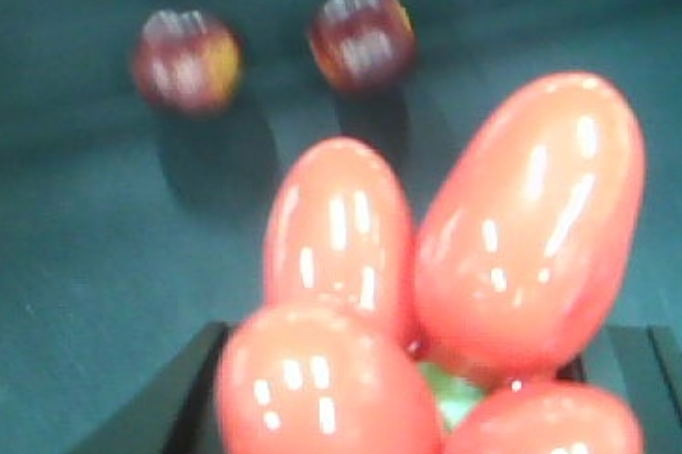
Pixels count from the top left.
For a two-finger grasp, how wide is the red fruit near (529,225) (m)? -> about 0.023 metres
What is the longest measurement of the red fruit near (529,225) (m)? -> about 0.038 metres
